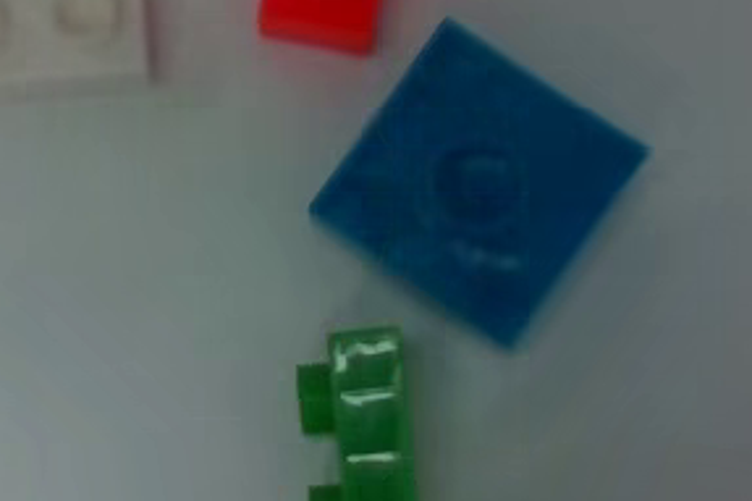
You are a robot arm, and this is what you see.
To place the blue block at [475, 182] at the white block at [32, 22], which direction across the image would it travel, left or right?
left
Measured from the white block at [32, 22], is the blue block at [475, 182] up or down in the camera frame?
down
Does the blue block at [475, 182] exceed the width that fits between gripper fingers opened to 3 inches? Return a boolean.
false
